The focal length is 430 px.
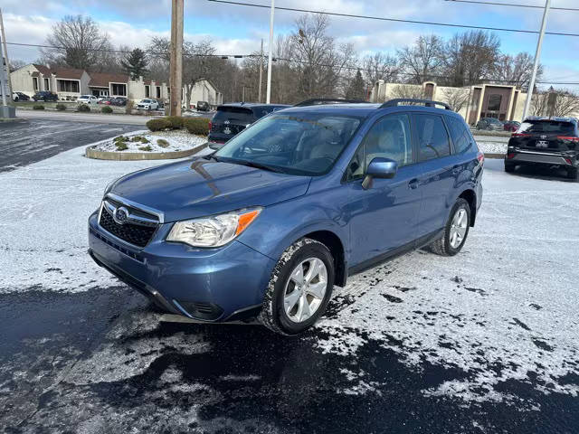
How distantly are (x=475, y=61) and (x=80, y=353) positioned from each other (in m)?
86.2

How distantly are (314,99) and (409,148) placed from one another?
4.70 feet

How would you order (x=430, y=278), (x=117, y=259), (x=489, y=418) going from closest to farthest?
(x=489, y=418)
(x=117, y=259)
(x=430, y=278)

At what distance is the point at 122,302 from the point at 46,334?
66cm

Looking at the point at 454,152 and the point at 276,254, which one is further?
the point at 454,152

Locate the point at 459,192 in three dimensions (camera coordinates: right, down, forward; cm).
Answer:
(198, -29, 496)

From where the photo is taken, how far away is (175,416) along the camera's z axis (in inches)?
94.9

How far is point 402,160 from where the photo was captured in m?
4.05

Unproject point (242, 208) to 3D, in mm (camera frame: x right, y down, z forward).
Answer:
(-315, -57, 2824)

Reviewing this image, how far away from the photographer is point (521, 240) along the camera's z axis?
604 centimetres

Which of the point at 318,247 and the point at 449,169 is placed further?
the point at 449,169

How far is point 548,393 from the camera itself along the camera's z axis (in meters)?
2.77

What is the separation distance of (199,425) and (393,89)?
51.3m

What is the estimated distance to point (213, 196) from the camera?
9.73ft

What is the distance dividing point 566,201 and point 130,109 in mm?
44310

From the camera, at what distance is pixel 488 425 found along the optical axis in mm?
2461

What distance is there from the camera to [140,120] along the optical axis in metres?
32.8

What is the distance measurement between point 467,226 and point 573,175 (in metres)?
8.69

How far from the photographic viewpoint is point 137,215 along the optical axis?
2979mm

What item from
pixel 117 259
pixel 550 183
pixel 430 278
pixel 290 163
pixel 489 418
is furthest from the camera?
pixel 550 183

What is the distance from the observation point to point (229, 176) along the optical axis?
340 cm

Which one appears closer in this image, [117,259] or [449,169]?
[117,259]

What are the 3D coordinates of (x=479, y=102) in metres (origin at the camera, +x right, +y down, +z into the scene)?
(27.59, -16.66, 62.00)
